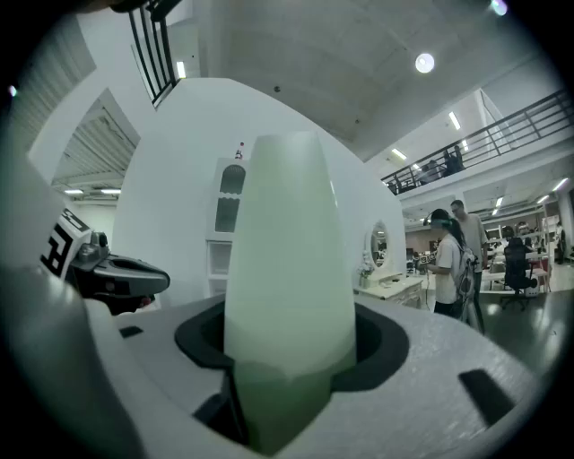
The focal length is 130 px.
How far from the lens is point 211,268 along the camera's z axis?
0.90 metres

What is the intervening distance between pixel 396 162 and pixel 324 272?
21.164 ft

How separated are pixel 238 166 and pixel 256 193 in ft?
3.50

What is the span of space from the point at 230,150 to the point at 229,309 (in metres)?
1.45

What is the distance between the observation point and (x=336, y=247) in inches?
3.23

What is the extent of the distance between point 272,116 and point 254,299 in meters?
1.90

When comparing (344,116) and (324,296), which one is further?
(344,116)

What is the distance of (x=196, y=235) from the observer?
39.93 inches

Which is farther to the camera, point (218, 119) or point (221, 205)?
point (218, 119)

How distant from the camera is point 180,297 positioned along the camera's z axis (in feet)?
2.96

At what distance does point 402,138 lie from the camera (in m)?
3.22

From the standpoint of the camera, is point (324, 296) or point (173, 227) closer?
point (324, 296)

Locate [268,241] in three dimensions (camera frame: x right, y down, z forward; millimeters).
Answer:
(-12, 9, 81)

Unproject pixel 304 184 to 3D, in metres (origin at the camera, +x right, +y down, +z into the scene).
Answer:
(0.013, -0.033, 0.103)

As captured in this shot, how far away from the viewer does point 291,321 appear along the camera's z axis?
6.0 cm

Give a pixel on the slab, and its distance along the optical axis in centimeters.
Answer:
(288, 261), 7.5 centimeters

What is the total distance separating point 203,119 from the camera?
1.08 meters

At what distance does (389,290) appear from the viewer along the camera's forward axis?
1189 mm
